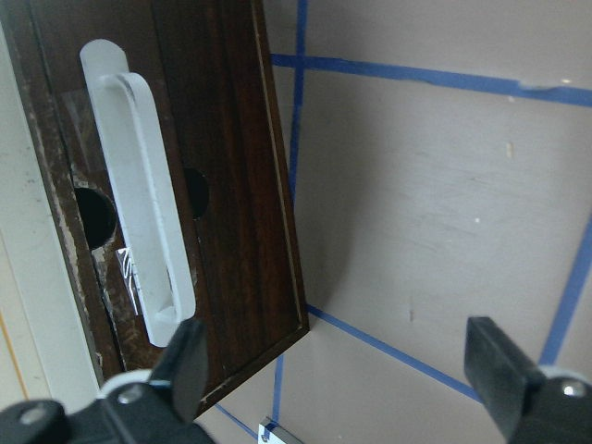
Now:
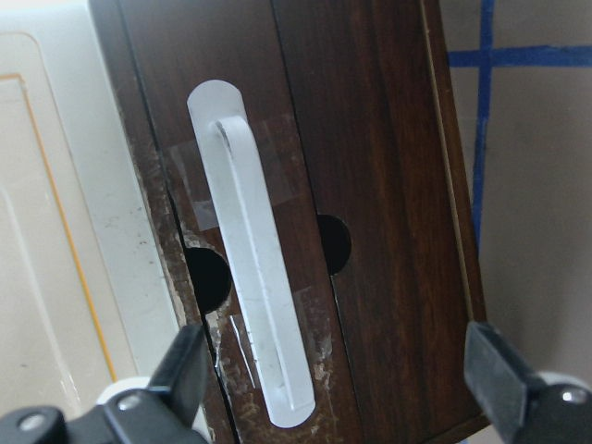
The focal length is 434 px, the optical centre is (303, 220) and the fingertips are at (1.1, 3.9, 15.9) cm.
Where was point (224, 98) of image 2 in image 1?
[113, 56]
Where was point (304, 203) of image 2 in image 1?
[175, 157]
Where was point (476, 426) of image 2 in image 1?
[294, 338]
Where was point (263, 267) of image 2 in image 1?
[159, 199]
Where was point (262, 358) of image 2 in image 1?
[144, 287]
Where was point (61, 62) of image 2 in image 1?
out of view
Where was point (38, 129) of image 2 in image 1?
out of view
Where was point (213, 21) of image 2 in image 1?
out of view
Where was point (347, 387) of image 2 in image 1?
[208, 311]
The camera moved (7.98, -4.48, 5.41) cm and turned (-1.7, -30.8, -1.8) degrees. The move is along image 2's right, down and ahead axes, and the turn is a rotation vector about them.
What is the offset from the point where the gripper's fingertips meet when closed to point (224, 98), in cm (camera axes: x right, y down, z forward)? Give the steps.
In image 1: (113, 56)
Lens distortion: small
With the camera's turn undone = (113, 56) rotated by (1.7, 30.8, 1.8) degrees = (362, 52)
Parallax in x = 362 - 224 = 138 px
Pixels from centre = 362 - 303 = 59 px
Depth = (focal length × move right - pixels from centre × move ahead) / parallax = (434 × 7.98 - 59 × 5.41) / 138 = (3463.32 - 319.19) / 138 = 3144.13 / 138 = 22.8 cm
Right of the camera = (x - centre x) × depth / focal length = (224 - 303) × 22.8 / 434 = -4.2 cm
Down from the camera = (y - centre y) × depth / focal length = (98 - 220) × 22.8 / 434 = -6.4 cm
Offset = (right, down, depth) - fingertips = (-4.2, -6.4, 22.8) - (1.1, 3.9, 15.9) = (-5.3, -10.3, 6.9) cm
Between the fingers? no
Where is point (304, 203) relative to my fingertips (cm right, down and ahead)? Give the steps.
In image 1: (175, 157)
Lens distortion: small
With the camera's turn undone = (175, 157) rotated by (1.7, 30.8, 1.8) degrees = (416, 144)
Parallax in x = 416 - 304 = 112 px
Pixels from centre = 416 - 303 = 113 px
Depth = (focal length × move right - pixels from centre × move ahead) / parallax = (434 × 7.98 - 113 × 5.41) / 112 = (3463.32 - 611.33) / 112 = 2851.99 / 112 = 25.5 cm
Right of the camera = (x - centre x) × depth / focal length = (304 - 303) × 25.5 / 434 = 0.1 cm
Down from the camera = (y - centre y) × depth / focal length = (203 - 220) × 25.5 / 434 = -1.0 cm
Offset = (right, down, depth) - fingertips = (0.1, -1.0, 25.5) - (1.1, 3.9, 15.9) = (-1.0, -4.9, 9.6) cm
Between the fingers? no
